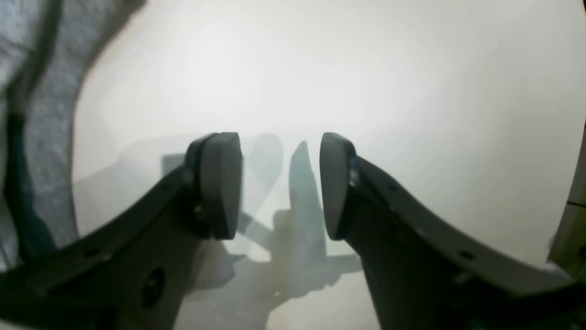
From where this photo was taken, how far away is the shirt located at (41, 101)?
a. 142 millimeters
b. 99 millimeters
b
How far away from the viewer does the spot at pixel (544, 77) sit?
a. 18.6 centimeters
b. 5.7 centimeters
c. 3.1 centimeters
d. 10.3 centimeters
a
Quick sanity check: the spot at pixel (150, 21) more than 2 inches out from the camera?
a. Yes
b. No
a
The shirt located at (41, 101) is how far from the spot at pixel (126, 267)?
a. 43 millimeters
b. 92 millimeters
b
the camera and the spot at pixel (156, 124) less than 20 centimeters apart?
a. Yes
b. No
a
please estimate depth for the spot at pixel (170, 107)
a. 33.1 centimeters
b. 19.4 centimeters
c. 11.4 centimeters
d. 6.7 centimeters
c
